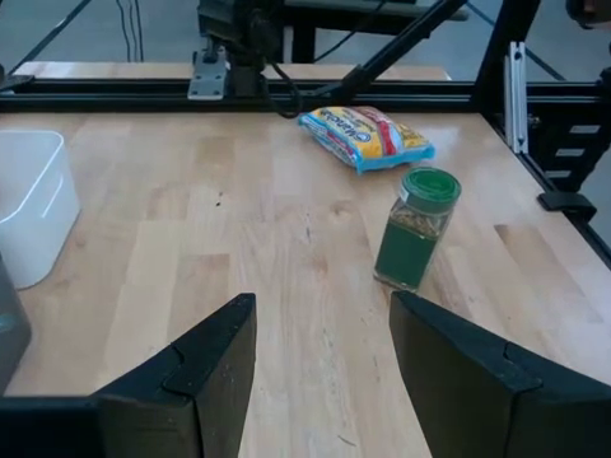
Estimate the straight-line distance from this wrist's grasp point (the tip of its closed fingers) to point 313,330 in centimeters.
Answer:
24.0

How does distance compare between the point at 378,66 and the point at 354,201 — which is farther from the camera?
the point at 378,66

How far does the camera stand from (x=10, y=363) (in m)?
0.286

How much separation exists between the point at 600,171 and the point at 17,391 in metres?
2.504

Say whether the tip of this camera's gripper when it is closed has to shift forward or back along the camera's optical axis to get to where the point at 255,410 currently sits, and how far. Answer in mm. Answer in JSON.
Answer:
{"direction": "forward", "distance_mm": 178}

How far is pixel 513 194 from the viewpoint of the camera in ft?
1.636

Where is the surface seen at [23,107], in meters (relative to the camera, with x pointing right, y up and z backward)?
(-0.399, 0.172, -0.556)

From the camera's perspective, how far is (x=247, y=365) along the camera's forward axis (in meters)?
0.091

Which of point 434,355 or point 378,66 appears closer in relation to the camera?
point 434,355

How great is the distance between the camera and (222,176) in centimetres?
48.5

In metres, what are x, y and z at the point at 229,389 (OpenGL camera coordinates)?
(-0.014, -0.030, -0.075)

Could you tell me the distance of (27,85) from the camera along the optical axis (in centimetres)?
57.9

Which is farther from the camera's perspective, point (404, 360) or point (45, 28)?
point (45, 28)

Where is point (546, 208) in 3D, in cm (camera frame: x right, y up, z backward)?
(27.2, 2.4, -48.0)

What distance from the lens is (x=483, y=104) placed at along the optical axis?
2.085ft

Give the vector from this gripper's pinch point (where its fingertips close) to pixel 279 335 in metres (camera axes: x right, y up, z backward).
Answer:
(-0.026, -0.067, -0.225)

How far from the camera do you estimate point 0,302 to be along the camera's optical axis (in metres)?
0.272

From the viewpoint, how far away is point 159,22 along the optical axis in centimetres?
308.0

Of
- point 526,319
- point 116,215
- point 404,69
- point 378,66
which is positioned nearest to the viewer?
point 526,319

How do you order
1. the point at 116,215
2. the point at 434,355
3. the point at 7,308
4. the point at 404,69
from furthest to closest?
the point at 404,69
the point at 116,215
the point at 7,308
the point at 434,355

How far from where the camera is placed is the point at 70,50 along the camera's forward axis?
2.748 metres

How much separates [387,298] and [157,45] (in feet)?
9.607

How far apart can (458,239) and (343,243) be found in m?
0.122

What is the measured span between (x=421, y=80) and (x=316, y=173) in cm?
30.7

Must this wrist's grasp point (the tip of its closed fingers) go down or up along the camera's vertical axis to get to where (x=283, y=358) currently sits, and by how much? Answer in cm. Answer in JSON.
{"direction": "down", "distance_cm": 8.1}

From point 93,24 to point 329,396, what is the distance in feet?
12.201

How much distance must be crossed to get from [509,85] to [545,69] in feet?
9.309
